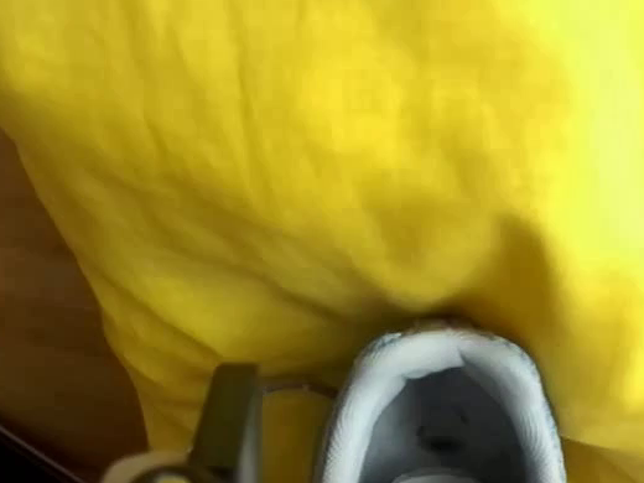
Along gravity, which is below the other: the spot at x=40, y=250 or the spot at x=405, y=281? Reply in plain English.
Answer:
The spot at x=40, y=250 is lower.
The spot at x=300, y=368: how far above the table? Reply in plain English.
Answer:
Its height is 10.5cm.
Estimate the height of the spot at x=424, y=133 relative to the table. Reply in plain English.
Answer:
Its height is 13.6cm.
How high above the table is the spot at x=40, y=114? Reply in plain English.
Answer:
It's 13.1cm up.
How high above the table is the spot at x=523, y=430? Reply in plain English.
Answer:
Its height is 15.4cm.
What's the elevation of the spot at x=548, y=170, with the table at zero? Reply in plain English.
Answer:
Its height is 13.8cm.
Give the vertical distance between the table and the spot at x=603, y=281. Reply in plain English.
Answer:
Its height is 14.6cm.
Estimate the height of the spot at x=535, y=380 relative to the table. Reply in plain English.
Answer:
It's 14.7cm up.
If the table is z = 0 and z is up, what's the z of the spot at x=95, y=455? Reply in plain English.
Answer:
Its height is 0.0cm.
